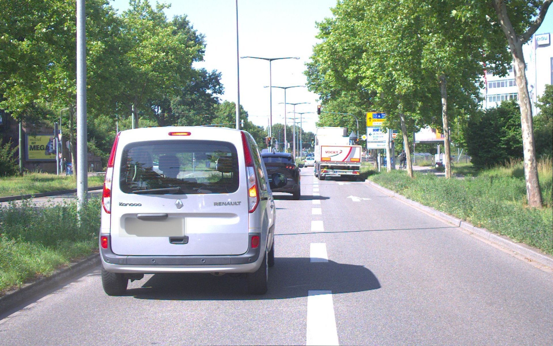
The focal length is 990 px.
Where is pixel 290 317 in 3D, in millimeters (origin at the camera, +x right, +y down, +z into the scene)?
(143, 1358, 9146)

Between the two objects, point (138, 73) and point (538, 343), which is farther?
point (138, 73)

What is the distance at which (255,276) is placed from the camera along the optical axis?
370 inches

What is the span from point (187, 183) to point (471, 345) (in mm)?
3371

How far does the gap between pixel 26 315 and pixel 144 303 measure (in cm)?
122

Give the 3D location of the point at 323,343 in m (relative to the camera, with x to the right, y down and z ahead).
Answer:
(0.39, 1.37, 7.83)

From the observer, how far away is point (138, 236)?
9.41 meters

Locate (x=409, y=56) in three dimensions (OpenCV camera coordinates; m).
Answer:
(5.50, -4.54, 40.12)

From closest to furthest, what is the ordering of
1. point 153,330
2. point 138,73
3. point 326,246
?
1. point 153,330
2. point 326,246
3. point 138,73

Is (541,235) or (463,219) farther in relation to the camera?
(463,219)

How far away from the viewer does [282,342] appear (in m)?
7.90

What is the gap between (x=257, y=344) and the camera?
7.93 m

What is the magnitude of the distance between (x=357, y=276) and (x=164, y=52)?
184 ft

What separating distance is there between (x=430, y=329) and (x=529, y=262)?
5.72m

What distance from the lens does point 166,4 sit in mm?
72436

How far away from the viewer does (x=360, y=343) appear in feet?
25.7

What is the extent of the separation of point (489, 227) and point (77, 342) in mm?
12187

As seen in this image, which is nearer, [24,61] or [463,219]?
[463,219]

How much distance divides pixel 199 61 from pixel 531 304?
209 feet

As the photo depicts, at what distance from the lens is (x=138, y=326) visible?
28.4 feet

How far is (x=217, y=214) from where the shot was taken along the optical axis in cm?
968

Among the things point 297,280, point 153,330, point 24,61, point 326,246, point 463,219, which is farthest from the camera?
point 24,61

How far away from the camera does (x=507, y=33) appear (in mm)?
23986
